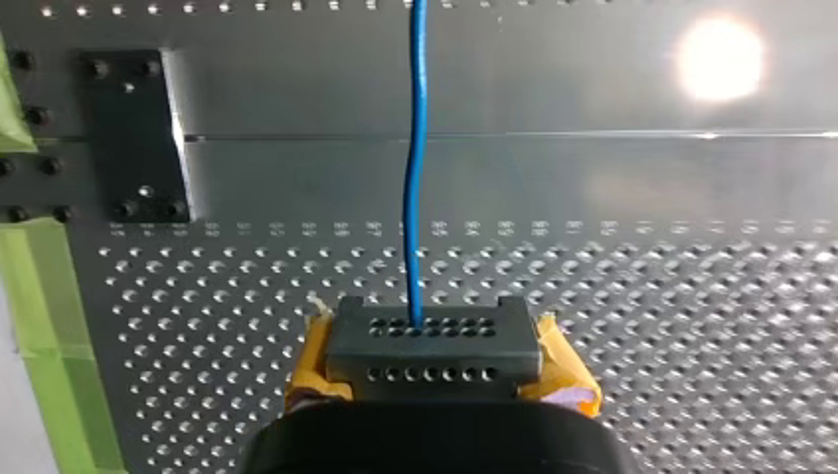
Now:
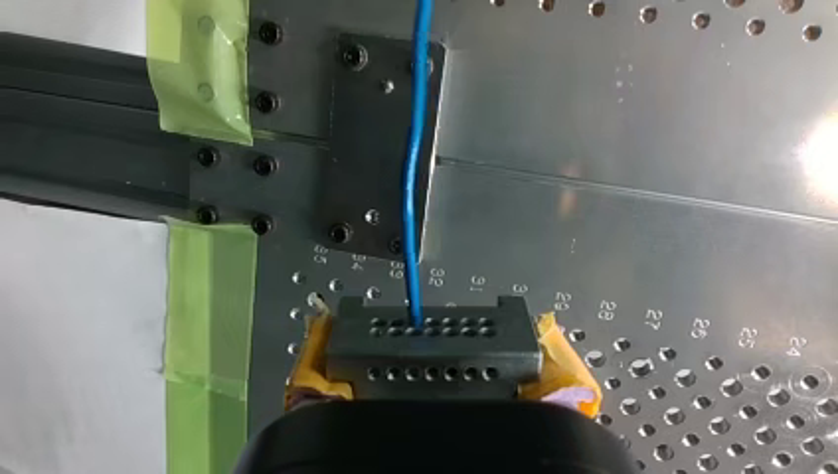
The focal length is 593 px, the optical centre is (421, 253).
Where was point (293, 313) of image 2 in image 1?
[110, 281]
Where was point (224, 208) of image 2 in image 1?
[29, 207]
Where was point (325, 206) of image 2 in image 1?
[108, 190]
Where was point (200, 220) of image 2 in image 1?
[13, 220]
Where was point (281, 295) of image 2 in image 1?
[95, 268]
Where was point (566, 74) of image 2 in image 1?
[259, 57]
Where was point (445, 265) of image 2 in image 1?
[217, 219]
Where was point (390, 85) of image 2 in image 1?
[129, 87]
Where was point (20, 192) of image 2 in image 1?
out of view
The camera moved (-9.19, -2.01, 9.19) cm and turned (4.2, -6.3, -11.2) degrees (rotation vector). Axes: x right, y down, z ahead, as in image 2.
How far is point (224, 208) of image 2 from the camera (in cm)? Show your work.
Same point in image 1: (29, 207)
Lens distortion: small
With the camera's turn undone = (29, 207) rotated by (-4.2, 6.3, 11.2) degrees = (130, 188)
Disparity in x = 130 - 224 = -94 px
Pixels from centre = 130 - 421 = -291 px
Depth = (focal length × move right - pixels from centre × move ahead) / disparity = (593 × (-9.19) - (-291) × 9.19) / (-94) = (-5449.67 - (-2674.29)) / (-94) = -2775.38 / (-94) = 29.5 cm
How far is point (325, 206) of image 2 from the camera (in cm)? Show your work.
Same point in image 1: (108, 190)
Lens distortion: small
With the camera's turn undone = (108, 190) rotated by (-4.2, 6.3, 11.2) degrees = (202, 185)
Disparity in x = 202 - 325 = -123 px
Pixels from centre = 202 - 421 = -219 px
Depth = (focal length × move right - pixels from centre × move ahead) / disparity = (593 × (-9.19) - (-219) × 9.19) / (-123) = (-5449.67 - (-2012.61)) / (-123) = -3437.06 / (-123) = 27.9 cm
